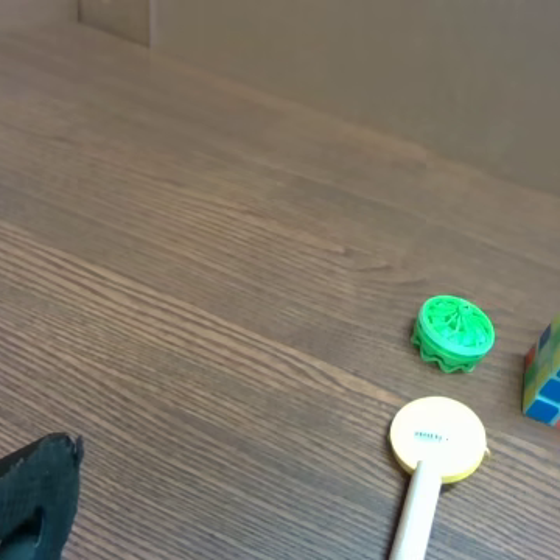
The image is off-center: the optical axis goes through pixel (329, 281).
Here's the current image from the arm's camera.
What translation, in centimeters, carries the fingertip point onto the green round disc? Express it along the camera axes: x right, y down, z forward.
(8.2, 0.0, 23.3)
